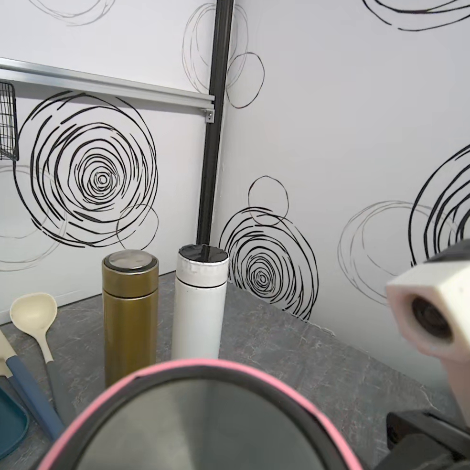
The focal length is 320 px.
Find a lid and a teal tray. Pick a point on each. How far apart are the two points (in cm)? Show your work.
Lid: pixel (201, 260), depth ≈ 36.5 cm
Teal tray: pixel (7, 427), depth ≈ 40.1 cm
Gap in the image plane ≈ 31.3 cm
Depth gap = 40.1 - 36.5 = 3.6 cm
Total distance = √(gap in the image plane² + depth gap²) = √(31.3² + 3.6²) = 31.5 cm
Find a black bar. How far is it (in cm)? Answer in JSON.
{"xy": [204, 224], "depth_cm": 93.3}
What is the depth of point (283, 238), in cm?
77.4
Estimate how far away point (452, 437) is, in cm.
14.3
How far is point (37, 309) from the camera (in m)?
0.60
